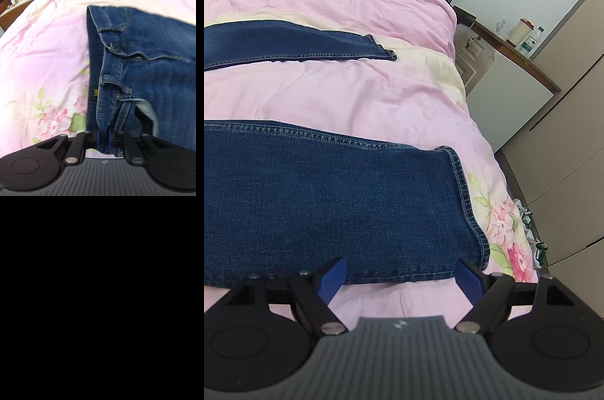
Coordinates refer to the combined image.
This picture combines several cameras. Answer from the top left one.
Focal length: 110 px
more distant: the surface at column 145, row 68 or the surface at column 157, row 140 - The surface at column 145, row 68
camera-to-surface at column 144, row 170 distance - 0.050 meters
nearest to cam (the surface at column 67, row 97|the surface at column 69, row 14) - The surface at column 67, row 97
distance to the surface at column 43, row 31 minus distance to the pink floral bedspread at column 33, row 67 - 0.037 meters
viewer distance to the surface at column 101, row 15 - 0.244 meters
